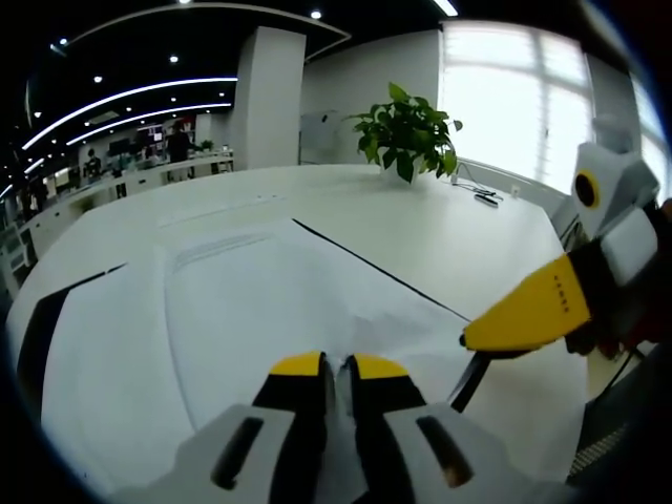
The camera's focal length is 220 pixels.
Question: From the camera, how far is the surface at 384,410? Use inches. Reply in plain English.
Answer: The camera sees the surface at 384,410 at a depth of 2 inches.

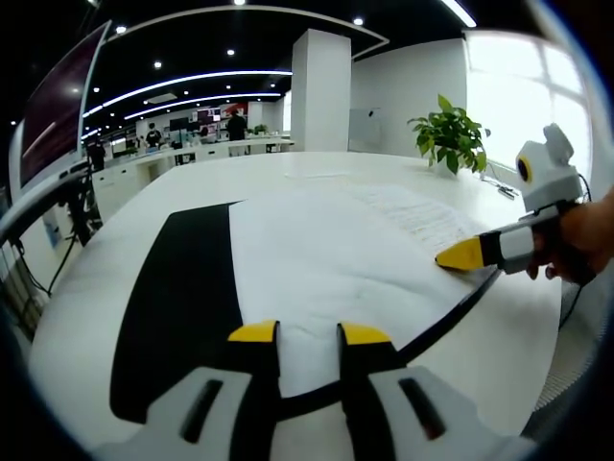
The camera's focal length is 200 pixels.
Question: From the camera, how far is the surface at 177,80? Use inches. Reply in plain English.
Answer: The camera sees the surface at 177,80 at a depth of 116 inches.

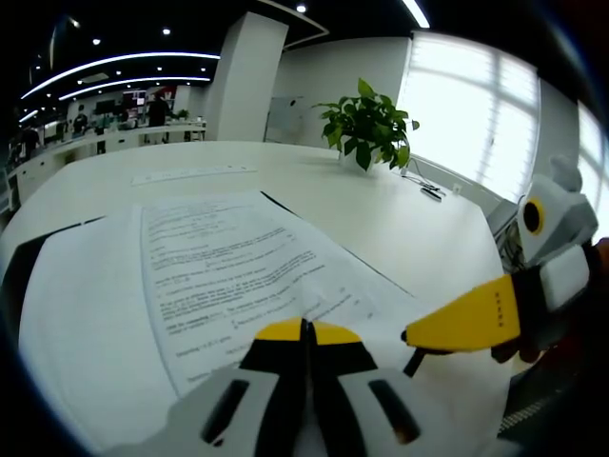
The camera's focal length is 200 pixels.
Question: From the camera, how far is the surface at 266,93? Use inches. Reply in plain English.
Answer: The camera sees the surface at 266,93 at a depth of 93 inches.

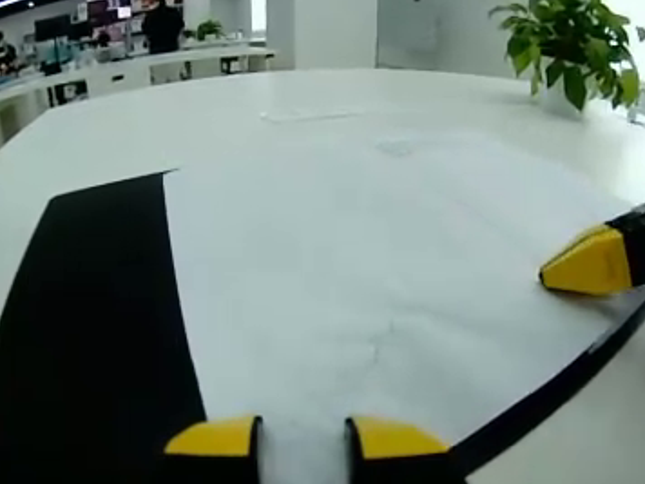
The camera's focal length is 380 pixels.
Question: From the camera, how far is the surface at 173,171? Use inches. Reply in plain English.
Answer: The camera sees the surface at 173,171 at a depth of 13 inches.

